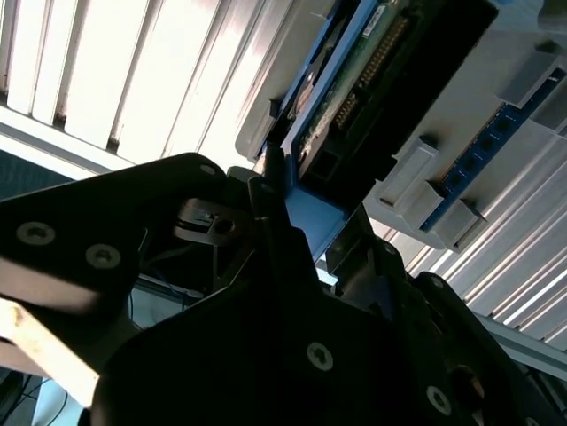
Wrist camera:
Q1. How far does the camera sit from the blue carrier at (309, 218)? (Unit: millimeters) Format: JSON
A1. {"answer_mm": 118}

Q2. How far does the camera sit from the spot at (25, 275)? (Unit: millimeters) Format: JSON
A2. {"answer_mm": 60}

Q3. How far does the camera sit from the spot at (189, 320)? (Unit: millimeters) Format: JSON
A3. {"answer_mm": 66}

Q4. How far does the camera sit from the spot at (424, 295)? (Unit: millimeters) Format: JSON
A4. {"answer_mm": 108}

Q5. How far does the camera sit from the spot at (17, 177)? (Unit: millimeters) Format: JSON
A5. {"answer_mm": 1165}

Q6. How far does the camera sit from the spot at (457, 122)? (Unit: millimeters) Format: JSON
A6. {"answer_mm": 252}

